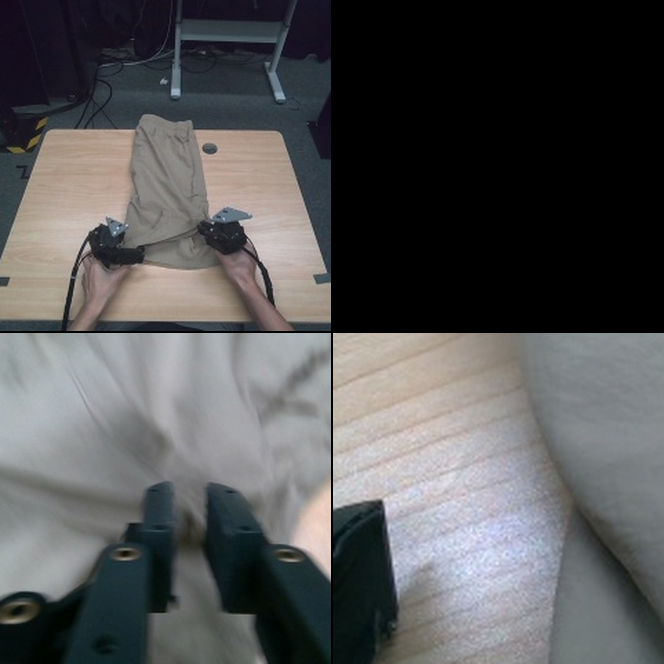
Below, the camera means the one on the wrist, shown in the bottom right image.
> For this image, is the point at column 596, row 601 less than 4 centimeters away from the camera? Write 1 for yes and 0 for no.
0
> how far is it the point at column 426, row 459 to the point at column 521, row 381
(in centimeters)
My estimate is 2.8 centimeters.
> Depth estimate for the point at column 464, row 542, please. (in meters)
Looks like 0.107 meters.
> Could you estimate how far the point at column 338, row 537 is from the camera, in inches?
It's roughly 3.0 inches from the lens.
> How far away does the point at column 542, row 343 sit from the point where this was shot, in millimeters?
Close to 105 millimeters.
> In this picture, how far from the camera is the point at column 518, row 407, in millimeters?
That's 118 millimeters.
